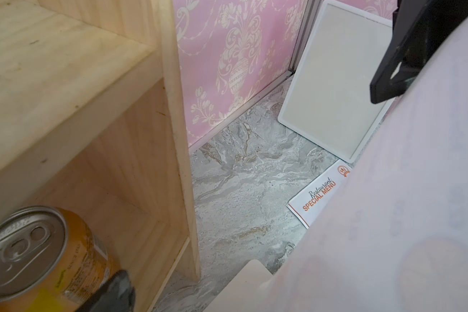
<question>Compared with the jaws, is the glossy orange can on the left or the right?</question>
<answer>left</answer>
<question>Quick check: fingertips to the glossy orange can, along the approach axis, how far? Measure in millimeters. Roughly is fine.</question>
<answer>35 millimetres</answer>
